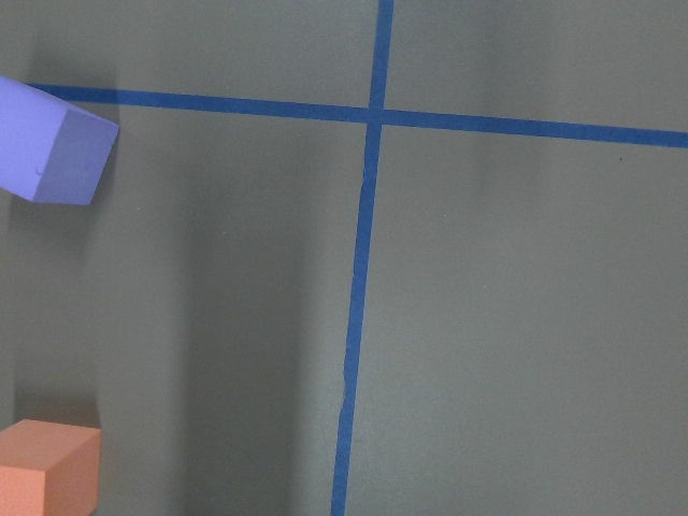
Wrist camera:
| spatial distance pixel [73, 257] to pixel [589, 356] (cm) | 36.9 |
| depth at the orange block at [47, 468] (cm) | 30.7 |
